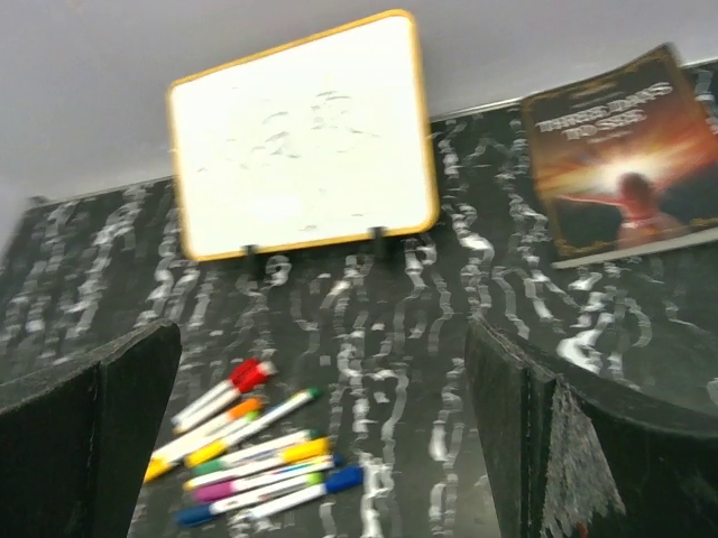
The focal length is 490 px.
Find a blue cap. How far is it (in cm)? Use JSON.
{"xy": [344, 479], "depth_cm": 38.7}
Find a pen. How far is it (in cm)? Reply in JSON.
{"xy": [212, 492], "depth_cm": 42.6}
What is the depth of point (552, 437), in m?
0.090
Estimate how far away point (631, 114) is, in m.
0.445
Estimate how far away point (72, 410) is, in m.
0.089
